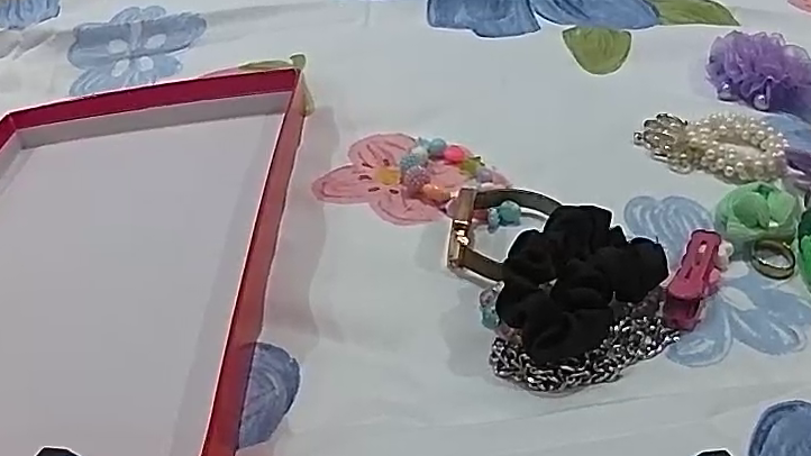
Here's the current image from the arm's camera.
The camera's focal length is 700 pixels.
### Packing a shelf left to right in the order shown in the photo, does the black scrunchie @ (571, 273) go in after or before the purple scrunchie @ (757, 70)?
before

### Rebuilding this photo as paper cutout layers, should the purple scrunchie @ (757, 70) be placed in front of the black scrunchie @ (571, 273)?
no

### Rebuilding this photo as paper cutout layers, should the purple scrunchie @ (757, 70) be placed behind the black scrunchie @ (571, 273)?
yes

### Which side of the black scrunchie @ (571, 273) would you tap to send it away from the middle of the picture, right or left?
left

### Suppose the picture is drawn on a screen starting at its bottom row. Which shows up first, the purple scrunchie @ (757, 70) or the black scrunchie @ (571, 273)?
the black scrunchie

